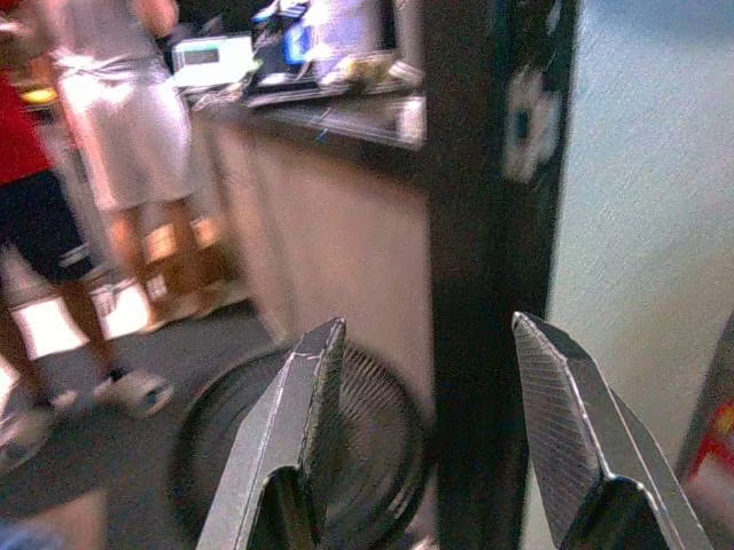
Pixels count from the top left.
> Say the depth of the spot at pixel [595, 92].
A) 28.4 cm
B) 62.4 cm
A
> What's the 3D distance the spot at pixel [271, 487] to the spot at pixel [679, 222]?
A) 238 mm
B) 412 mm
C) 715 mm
B
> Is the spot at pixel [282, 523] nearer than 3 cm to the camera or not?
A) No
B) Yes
A
